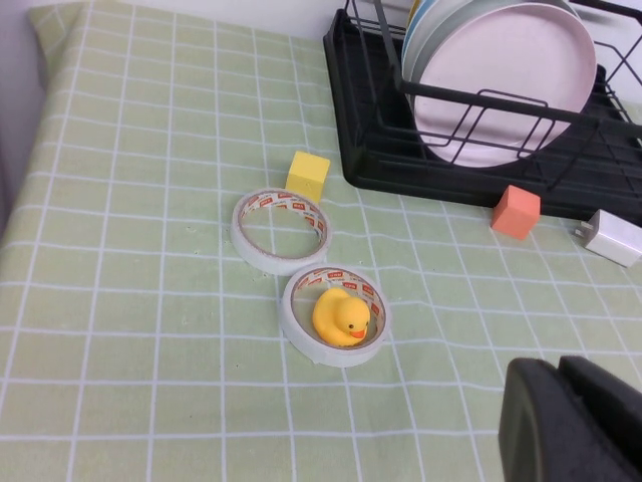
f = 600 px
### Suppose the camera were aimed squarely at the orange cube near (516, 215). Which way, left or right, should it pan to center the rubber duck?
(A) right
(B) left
B

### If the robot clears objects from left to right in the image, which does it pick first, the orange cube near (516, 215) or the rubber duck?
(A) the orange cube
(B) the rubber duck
B

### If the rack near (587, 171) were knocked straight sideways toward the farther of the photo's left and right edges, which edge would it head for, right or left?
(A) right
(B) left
B

